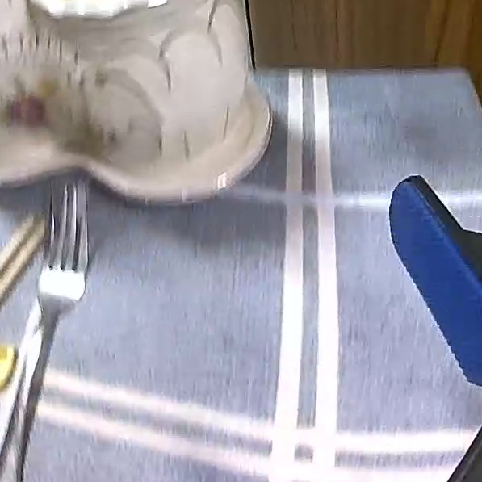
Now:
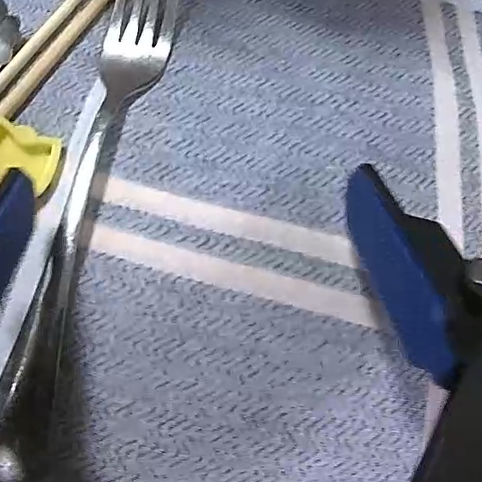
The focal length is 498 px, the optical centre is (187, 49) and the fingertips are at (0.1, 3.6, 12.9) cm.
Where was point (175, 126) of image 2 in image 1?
[89, 334]
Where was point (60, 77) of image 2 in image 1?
[13, 298]
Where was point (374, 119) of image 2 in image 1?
[232, 318]
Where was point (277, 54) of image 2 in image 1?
[161, 273]
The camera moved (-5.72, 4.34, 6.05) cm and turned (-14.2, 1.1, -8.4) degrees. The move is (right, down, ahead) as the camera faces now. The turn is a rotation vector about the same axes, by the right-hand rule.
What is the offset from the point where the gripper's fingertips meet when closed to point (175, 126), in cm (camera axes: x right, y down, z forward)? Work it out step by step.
In image 1: (89, 334)
Lens distortion: too large to triangulate
Depth by eye ≈ 15.1 cm
Right of the camera = (x − centre x) × depth ÷ focal length = (175 − 187) × 15.1 ÷ 498 = -0.4 cm
Down from the camera = (y − centre y) × depth ÷ focal length = (126 − 49) × 15.1 ÷ 498 = 2.3 cm
Offset = (right, down, depth) − fingertips = (-0.4, 2.3, 15.1) − (0.1, 3.6, 12.9) = (-0.5, -1.3, 2.2) cm
If I closed now, would that point be between the fingertips? no
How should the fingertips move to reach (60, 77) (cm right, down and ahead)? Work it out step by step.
In image 1: (13, 298)
Lens distortion: too large to triangulate
Depth by eye ≈ 16.6 cm
Right of the camera = (x − centre x) × depth ÷ focal length = (60 − 187) × 16.6 ÷ 498 = -4.2 cm
Down from the camera = (y − centre y) × depth ÷ focal length = (77 − 49) × 16.6 ÷ 498 = 0.9 cm
Offset = (right, down, depth) − fingertips = (-4.2, 0.9, 16.6) − (0.1, 3.6, 12.9) = (-4.3, -2.7, 3.7) cm
If I closed now, would that point be between the fingertips? no
